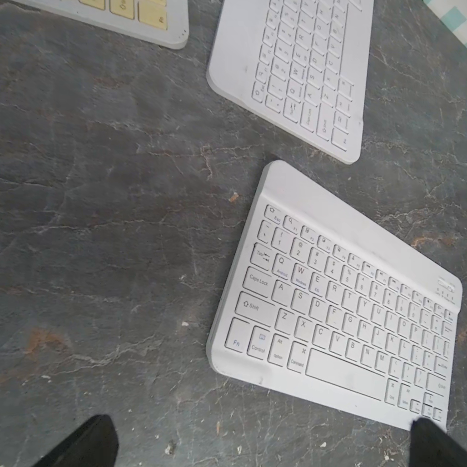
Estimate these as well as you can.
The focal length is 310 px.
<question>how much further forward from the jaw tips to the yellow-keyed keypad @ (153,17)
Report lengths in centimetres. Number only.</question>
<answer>18.7</answer>
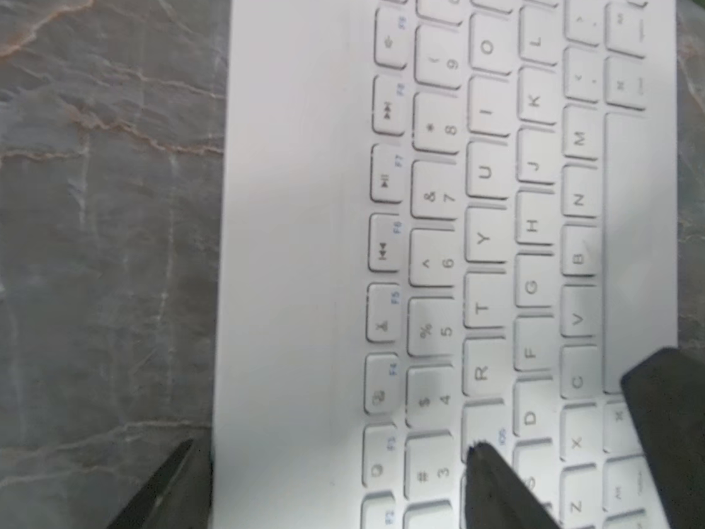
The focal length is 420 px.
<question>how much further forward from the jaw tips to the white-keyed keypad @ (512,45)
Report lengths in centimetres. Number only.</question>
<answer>6.9</answer>
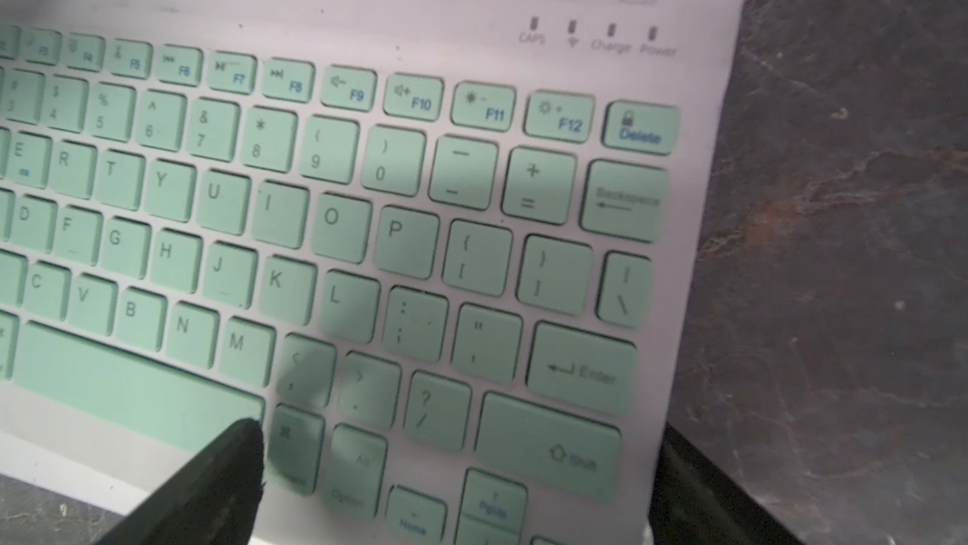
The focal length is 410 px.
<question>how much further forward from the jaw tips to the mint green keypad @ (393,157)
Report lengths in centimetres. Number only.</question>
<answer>3.1</answer>
